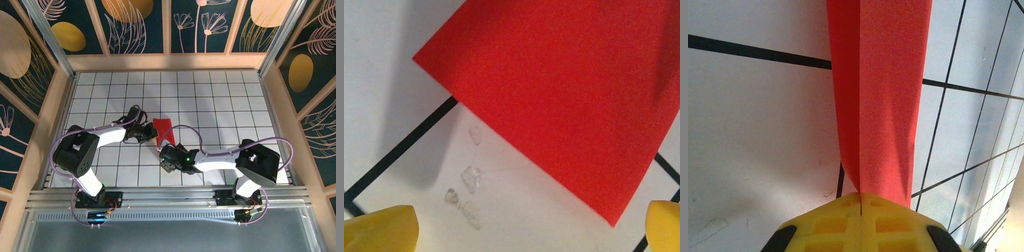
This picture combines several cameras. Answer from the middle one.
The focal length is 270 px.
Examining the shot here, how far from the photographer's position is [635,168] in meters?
0.12

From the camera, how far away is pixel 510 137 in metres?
0.11

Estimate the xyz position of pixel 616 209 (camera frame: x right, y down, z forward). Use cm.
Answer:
(4.4, 3.5, 11.3)

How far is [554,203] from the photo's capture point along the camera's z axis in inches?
4.39

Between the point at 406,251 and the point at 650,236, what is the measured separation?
0.08 m

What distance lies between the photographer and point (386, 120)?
4.14 inches

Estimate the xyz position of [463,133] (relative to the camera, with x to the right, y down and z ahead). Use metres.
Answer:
(-0.019, 0.003, 0.109)

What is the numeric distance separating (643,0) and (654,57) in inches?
1.10

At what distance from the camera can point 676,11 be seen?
0.13 metres

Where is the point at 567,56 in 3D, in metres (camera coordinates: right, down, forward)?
(0.024, -0.030, 0.116)

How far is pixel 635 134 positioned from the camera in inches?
4.63

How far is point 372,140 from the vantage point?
10.4 cm

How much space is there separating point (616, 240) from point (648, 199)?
23 millimetres

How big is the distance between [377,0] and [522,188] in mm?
95

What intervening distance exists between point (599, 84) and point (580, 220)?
58 mm

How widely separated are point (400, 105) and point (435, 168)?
0.03 m

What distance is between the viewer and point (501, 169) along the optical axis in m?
0.11

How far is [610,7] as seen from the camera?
0.12 metres
